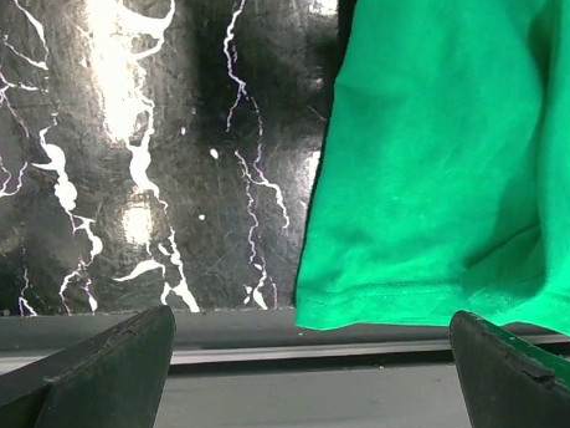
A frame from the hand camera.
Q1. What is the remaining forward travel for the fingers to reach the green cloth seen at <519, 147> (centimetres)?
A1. 7.9cm

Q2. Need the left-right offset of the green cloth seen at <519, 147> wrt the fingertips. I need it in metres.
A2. 0.082m to the right

